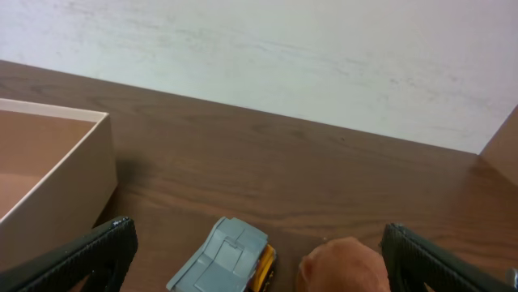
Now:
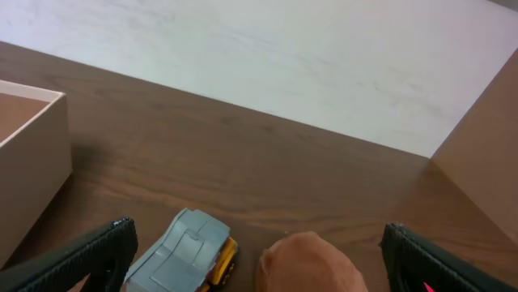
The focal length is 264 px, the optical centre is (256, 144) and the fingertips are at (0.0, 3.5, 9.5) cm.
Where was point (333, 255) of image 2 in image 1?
[376, 261]
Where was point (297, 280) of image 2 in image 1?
[339, 287]
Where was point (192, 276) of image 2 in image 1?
[233, 284]
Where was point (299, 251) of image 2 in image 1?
[340, 258]
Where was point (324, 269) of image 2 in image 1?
[367, 276]
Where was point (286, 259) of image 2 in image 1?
[327, 267]
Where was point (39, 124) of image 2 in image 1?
[88, 143]
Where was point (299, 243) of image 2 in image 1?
[338, 250]
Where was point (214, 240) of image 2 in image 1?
[253, 248]
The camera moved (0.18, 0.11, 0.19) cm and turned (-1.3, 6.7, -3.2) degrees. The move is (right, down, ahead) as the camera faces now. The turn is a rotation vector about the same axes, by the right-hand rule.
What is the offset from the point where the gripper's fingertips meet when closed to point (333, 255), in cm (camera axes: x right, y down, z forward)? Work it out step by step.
In image 1: (376, 261)
Lens distortion: small
Corrected for the turn = (376, 261) rotated by (1.3, -6.7, 3.2) degrees = (333, 254)
Disparity in y = 254 - 255 = -1 px, too small to triangulate
Depth: about 21.9 cm
Right of the camera = (x - centre x) * depth / focal length = (333 - 256) * 21.9 / 264 = 6.4 cm
Down from the camera = (y - centre y) * depth / focal length = (255 - 144) * 21.9 / 264 = 9.2 cm
Offset = (right, down, depth) - fingertips = (6.4, 9.2, 21.9) - (0.0, 3.5, 9.5) = (6.4, 5.7, 12.4) cm
Between the fingers? no
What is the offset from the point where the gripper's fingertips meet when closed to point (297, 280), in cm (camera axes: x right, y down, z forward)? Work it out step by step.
In image 1: (339, 287)
Lens distortion: small
Corrected for the turn = (339, 287) rotated by (1.3, -6.7, 3.2) degrees = (298, 279)
Disparity in x = 298 - 297 = 1 px, too small to triangulate
Depth: about 20.1 cm
Right of the camera = (x - centre x) * depth / focal length = (297 - 256) * 20.1 / 264 = 3.1 cm
Down from the camera = (y - centre y) * depth / focal length = (280 - 144) * 20.1 / 264 = 10.4 cm
Offset = (right, down, depth) - fingertips = (3.1, 10.4, 20.1) - (0.0, 3.5, 9.5) = (3.1, 6.9, 10.6) cm
Between the fingers? no
